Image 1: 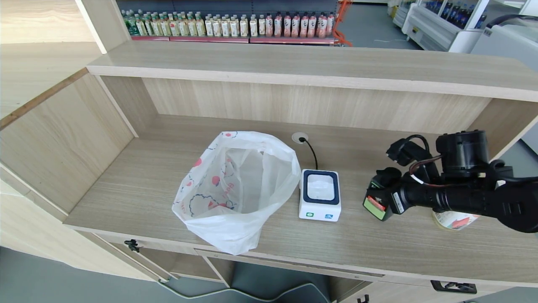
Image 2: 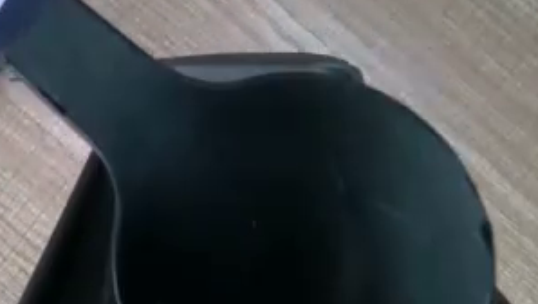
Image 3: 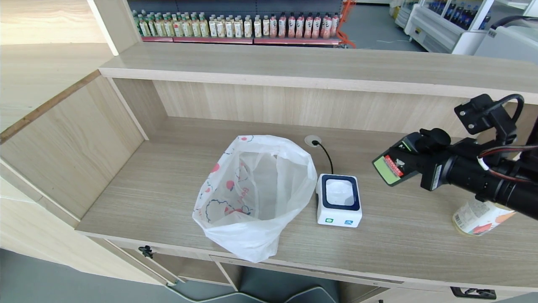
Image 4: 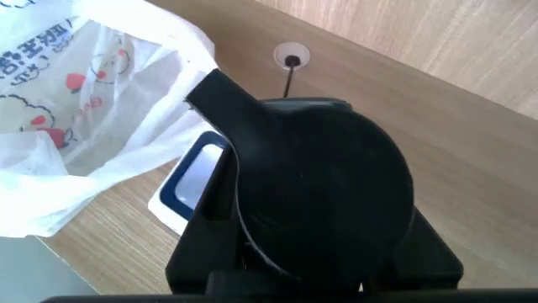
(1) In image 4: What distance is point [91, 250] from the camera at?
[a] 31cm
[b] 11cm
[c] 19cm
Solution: a
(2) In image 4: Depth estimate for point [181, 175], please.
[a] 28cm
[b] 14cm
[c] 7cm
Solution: a
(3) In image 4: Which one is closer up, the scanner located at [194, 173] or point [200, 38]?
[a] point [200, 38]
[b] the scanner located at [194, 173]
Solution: b
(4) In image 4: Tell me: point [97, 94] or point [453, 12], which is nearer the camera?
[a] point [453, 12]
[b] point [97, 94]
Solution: a
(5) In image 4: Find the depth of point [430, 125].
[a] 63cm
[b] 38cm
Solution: b
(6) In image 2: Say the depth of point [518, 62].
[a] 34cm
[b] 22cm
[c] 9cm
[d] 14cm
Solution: b
